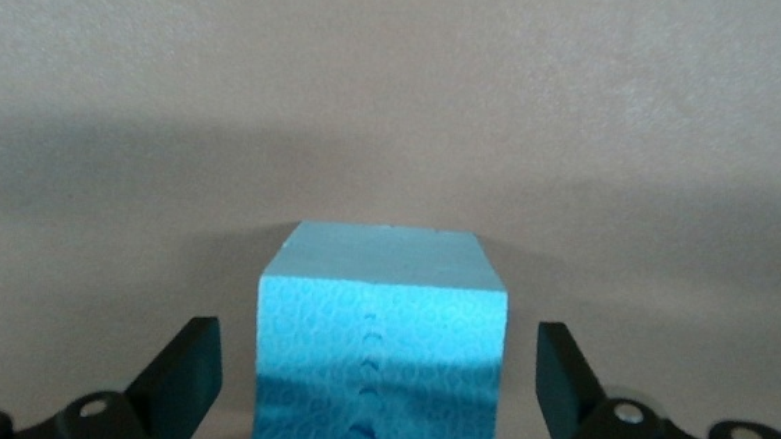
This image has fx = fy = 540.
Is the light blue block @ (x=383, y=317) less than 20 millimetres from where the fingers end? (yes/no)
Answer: no
